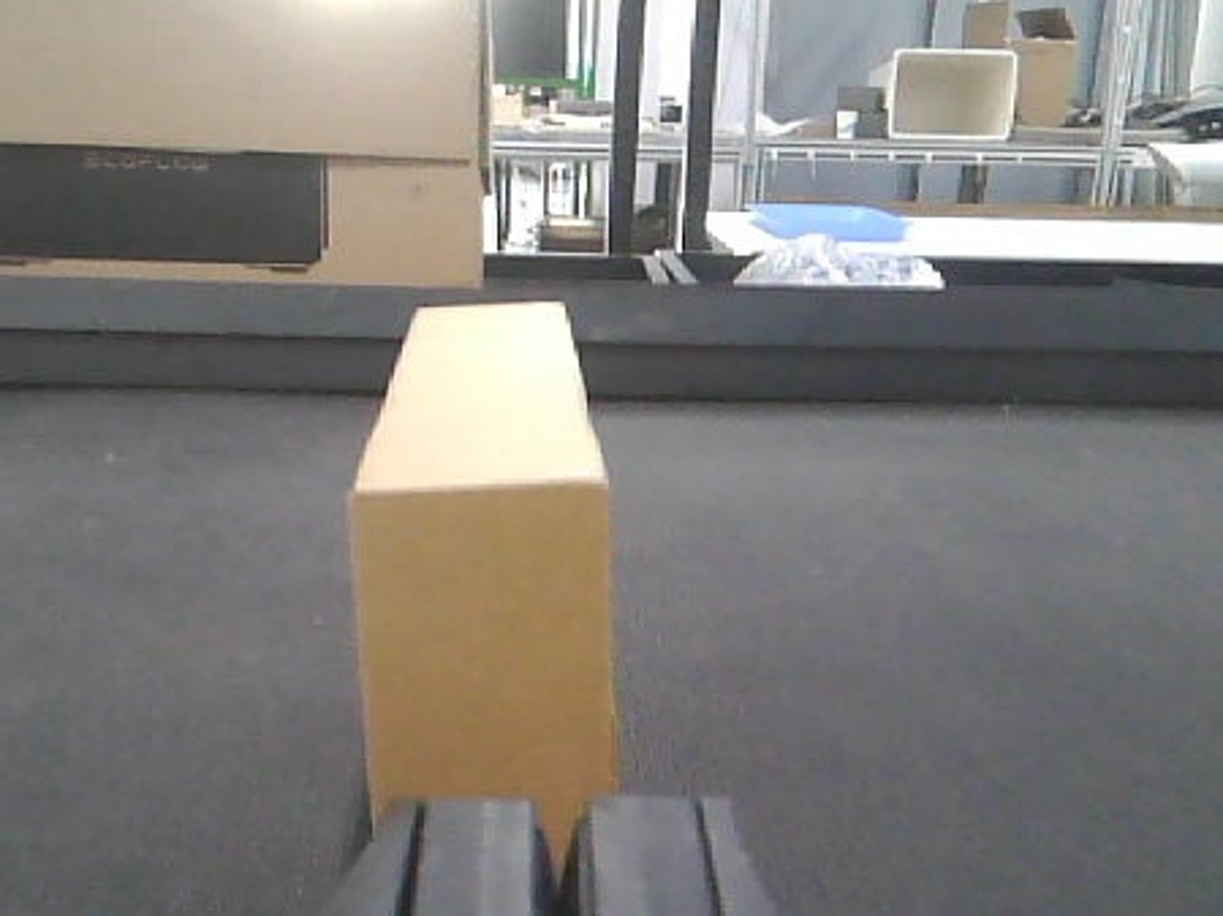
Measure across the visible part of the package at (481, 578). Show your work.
True size ≈ 5.2 cm
Opposite edges: (353, 582), (609, 575)
Size in the image = sqrt((609 - 353)^2 + (582 - 575)^2) = 256 px
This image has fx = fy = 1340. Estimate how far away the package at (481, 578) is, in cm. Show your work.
Depth = focal length * true size / size in the image = 1340 * 5.2 / 256 = 27.2 cm
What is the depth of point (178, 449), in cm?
81.9
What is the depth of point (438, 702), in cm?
27.1
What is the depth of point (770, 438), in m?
0.885
